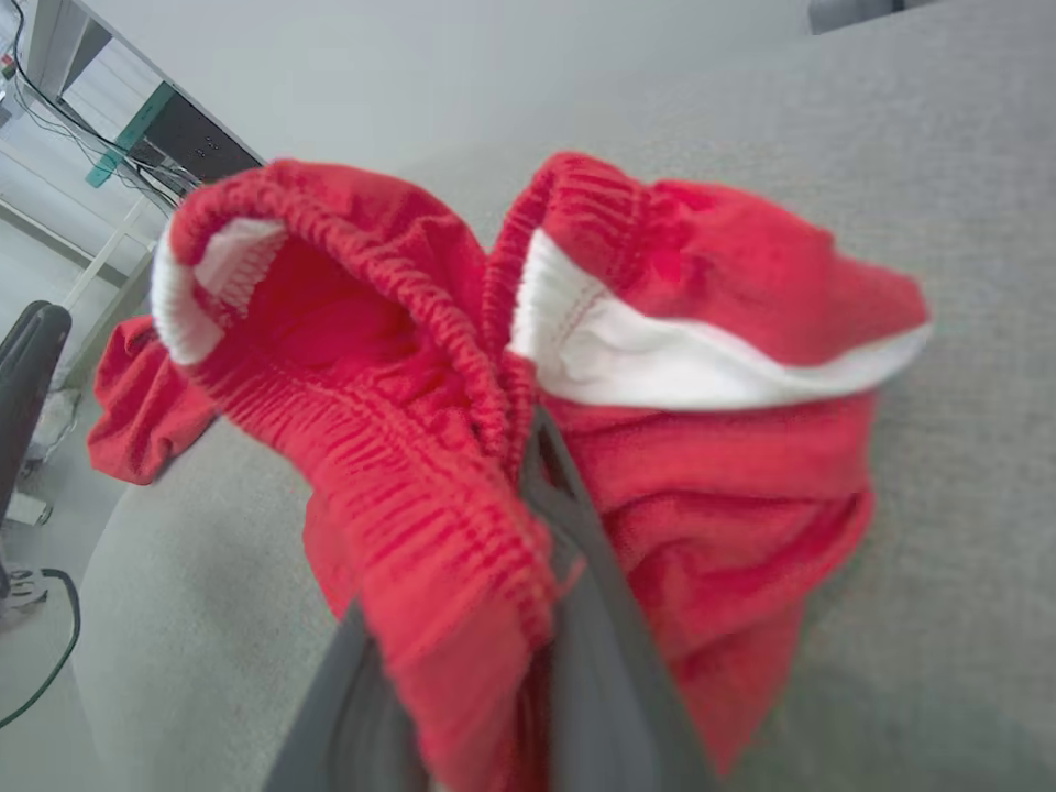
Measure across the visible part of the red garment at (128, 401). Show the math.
Actual span ~ 9.2 cm
Edges: (100, 362), (169, 458)
Apparent span = sqrt((169 - 100)**2 + (458 - 362)**2) = 118 px
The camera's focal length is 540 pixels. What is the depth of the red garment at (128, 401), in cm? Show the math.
Depth = focal length * actual span / apparent span = 540 * 9.2 / 118 = 42.1 cm
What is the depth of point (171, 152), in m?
1.721
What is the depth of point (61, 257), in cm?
247.5
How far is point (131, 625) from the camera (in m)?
0.340
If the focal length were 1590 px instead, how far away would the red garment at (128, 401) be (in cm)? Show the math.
Depth = focal length * actual span / apparent span = 1590 * 9.2 / 118 = 124.0 cm
